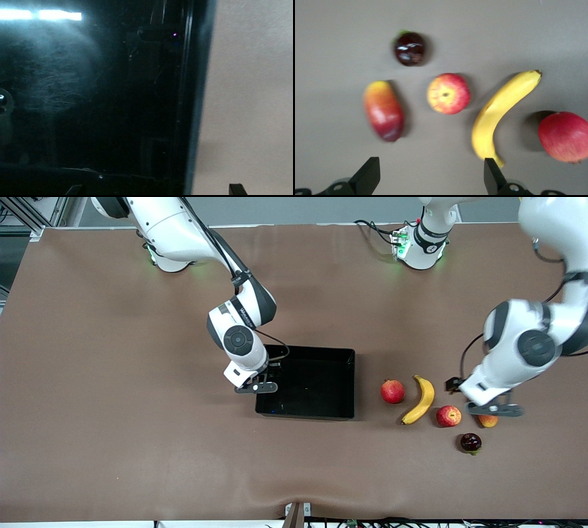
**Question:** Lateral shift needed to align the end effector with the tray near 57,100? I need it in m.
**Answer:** 0.080 m to the left.

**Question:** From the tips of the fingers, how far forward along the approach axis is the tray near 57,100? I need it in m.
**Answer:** 0.048 m.

